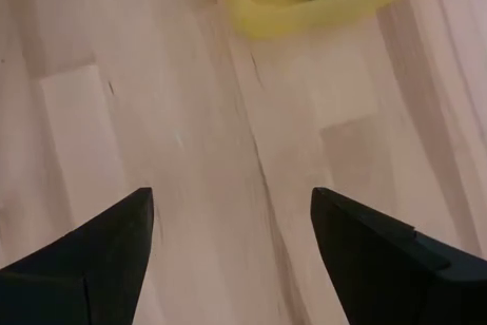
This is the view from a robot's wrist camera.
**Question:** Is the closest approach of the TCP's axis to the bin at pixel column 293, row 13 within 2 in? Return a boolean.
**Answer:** false

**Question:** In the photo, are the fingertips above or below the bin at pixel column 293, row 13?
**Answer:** below

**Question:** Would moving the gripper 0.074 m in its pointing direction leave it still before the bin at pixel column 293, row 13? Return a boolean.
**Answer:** true

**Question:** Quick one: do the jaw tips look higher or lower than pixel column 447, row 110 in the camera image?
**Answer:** lower

